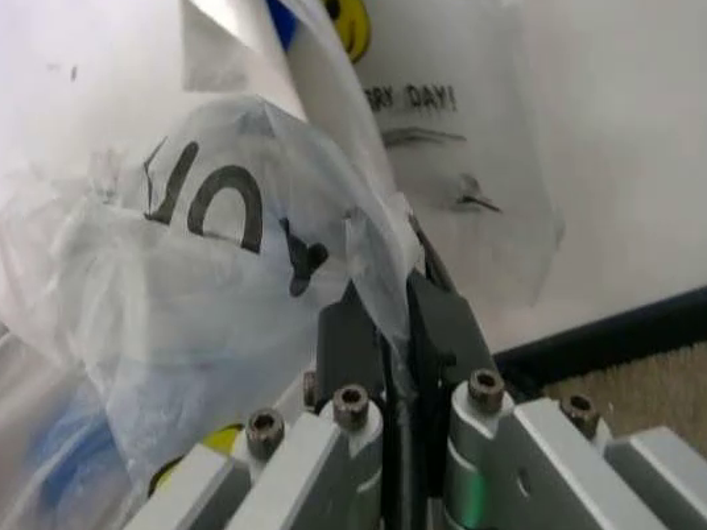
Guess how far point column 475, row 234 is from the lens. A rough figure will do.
Around 347 millimeters

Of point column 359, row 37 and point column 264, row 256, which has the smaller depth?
Point column 264, row 256

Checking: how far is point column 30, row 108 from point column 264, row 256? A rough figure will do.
Around 432 millimeters

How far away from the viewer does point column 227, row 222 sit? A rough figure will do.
Around 147 millimeters

